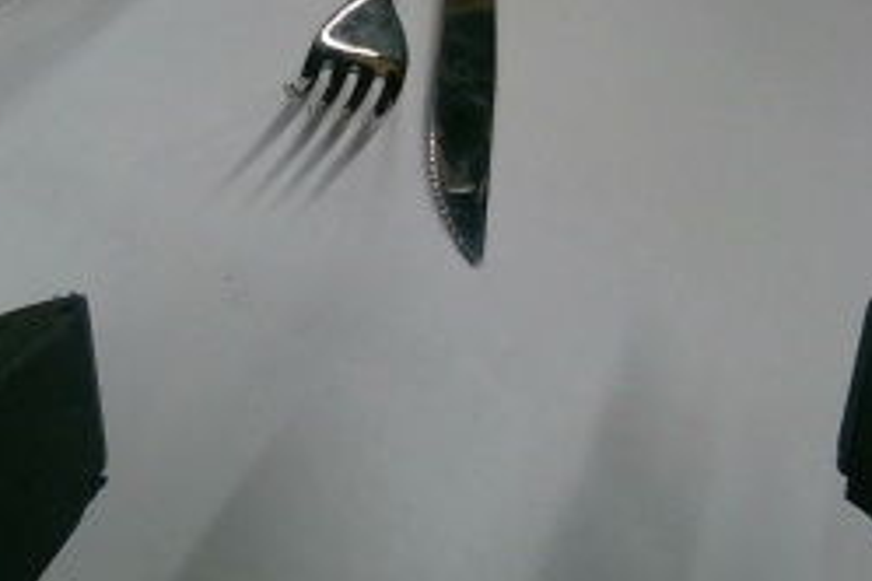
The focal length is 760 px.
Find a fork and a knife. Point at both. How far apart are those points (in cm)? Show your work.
Fork: at (358, 47), depth ≈ 18.5 cm
Knife: at (467, 50), depth ≈ 18.7 cm
Gap in the image plane ≈ 2.7 cm
Depth gap = 18.7 - 18.5 = 0.2 cm
Distance = √(gap in the image plane² + depth gap²) = √(2.7² + 0.2²) = 2.7 cm
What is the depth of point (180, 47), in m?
0.181
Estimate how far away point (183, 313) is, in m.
0.138
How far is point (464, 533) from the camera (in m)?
0.119
